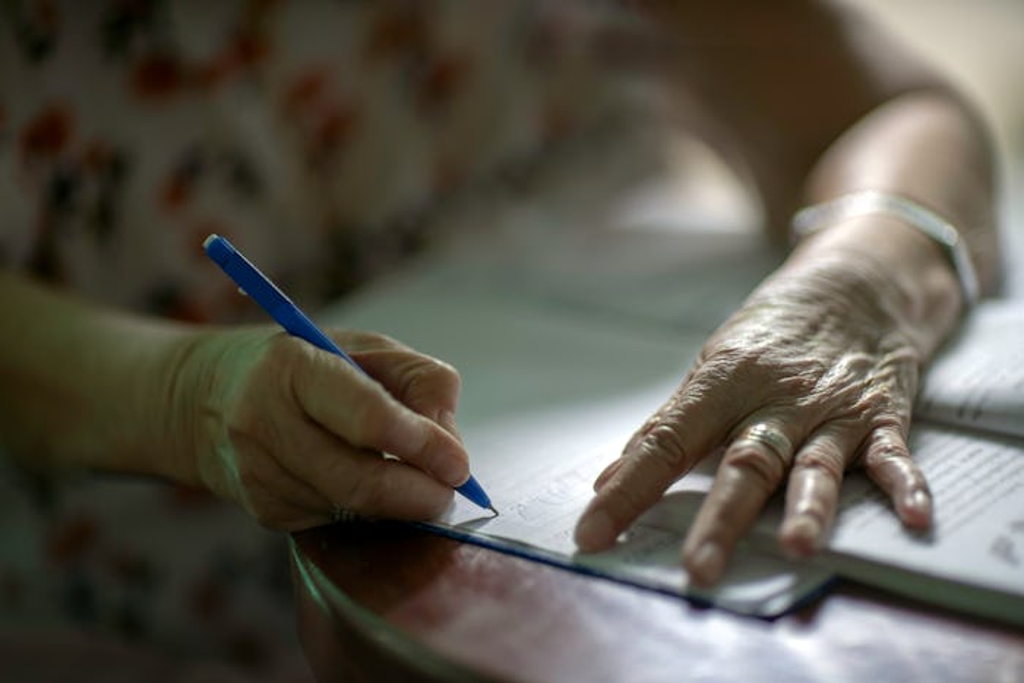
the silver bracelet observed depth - 63.8 cm.
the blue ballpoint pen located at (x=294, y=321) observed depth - 50.3 cm.
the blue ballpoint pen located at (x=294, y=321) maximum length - 12.8 cm.
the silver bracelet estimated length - 7.1 cm.
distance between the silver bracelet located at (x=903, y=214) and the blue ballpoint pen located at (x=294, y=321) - 27.1 cm.
